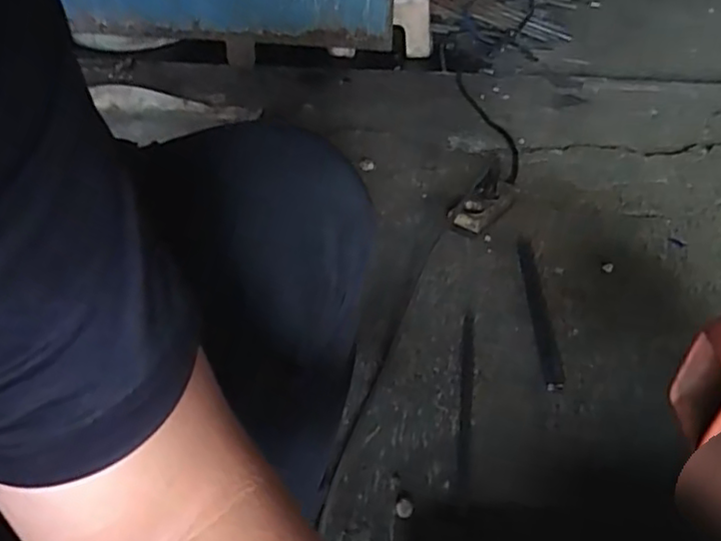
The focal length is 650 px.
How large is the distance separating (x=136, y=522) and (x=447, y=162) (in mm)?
1105

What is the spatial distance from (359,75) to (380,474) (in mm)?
1127

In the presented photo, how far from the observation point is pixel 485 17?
1766 millimetres

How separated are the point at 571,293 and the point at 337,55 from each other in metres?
1.020

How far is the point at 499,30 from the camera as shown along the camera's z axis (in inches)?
69.18

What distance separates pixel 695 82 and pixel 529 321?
37.45 inches

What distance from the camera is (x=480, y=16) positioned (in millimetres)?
1790

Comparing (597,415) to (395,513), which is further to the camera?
(597,415)

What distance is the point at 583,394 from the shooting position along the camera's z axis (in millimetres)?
840

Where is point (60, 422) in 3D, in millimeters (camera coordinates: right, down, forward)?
(-96, 49, 207)

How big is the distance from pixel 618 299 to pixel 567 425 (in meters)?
0.244

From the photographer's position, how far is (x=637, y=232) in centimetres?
107.1

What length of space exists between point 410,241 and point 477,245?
10.8cm

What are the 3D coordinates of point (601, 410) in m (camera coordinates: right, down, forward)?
(0.298, 0.173, 0.800)

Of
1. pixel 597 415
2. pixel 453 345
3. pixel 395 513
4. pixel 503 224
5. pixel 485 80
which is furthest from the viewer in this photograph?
pixel 485 80

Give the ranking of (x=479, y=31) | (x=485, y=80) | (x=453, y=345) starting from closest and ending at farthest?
(x=453, y=345) < (x=485, y=80) < (x=479, y=31)

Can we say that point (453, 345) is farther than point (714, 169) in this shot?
No

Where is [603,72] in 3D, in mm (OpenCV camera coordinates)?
(579, -472, 1545)

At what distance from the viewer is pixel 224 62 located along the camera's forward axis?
1640 millimetres

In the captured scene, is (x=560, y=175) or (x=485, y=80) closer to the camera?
(x=560, y=175)

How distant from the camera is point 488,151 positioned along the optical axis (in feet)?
4.146

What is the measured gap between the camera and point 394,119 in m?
1.338

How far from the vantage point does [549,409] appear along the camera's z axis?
31.79 inches
